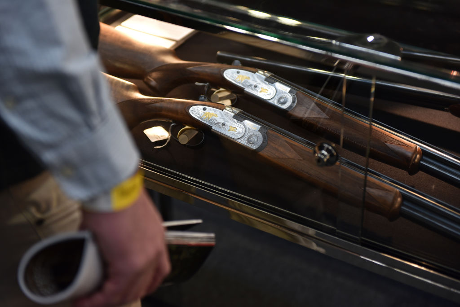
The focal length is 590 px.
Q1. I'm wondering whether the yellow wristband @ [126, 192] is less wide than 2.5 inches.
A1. yes

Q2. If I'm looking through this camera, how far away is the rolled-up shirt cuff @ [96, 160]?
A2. 28.4 inches

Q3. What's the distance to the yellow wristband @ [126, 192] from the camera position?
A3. 29.1 inches

